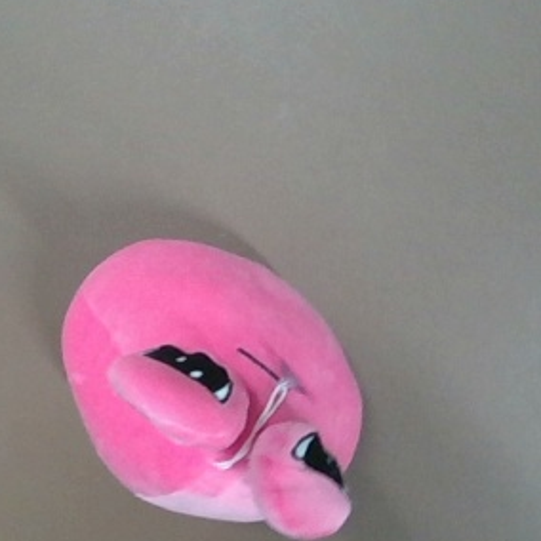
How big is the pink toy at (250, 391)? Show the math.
Actual size ≈ 17.5 cm
Opposite edges: (64, 349), (361, 416)
Size in the image = √((361 - 64)² + (416 - 349)²) = 304 px
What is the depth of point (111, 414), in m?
0.389
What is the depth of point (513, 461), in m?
0.487
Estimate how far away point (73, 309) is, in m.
0.429
